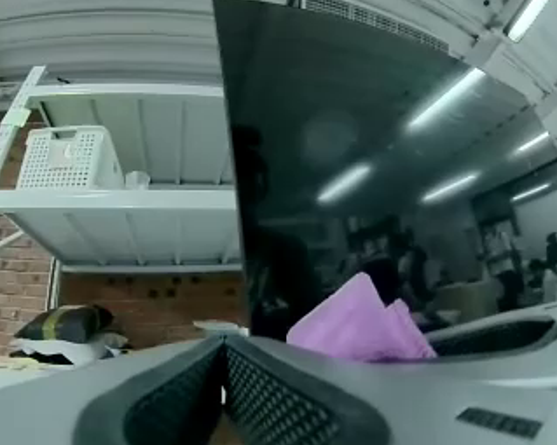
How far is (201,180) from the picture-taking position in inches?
50.67

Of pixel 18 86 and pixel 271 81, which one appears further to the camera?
pixel 18 86

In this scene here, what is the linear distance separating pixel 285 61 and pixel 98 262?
1062 mm

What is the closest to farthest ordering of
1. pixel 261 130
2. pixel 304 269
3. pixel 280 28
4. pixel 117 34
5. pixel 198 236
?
1. pixel 304 269
2. pixel 261 130
3. pixel 280 28
4. pixel 198 236
5. pixel 117 34

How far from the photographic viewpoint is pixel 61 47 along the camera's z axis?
3.916ft

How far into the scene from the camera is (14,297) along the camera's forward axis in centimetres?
81.9

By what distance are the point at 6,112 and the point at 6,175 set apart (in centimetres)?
58.5

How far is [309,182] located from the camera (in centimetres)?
32.9

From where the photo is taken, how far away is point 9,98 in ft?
3.475

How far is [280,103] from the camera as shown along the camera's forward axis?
0.363m

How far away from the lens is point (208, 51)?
1599 mm

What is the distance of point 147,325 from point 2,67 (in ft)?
7.107

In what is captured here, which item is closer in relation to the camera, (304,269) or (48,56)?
(304,269)

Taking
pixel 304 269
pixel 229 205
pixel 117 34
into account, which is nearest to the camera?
pixel 304 269

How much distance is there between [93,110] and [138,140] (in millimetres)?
223

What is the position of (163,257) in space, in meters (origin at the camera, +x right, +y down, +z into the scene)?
(-0.466, 0.150, 1.006)

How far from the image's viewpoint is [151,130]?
2.869 ft

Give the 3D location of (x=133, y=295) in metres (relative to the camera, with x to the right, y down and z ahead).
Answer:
(-0.628, 0.339, 1.034)

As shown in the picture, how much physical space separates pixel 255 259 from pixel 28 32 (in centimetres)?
216.0

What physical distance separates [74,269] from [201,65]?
1623 mm

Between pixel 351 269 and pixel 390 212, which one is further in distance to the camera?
pixel 390 212

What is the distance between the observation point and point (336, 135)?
37.1 centimetres

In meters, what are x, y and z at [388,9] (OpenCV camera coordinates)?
(0.854, -1.464, 1.550)
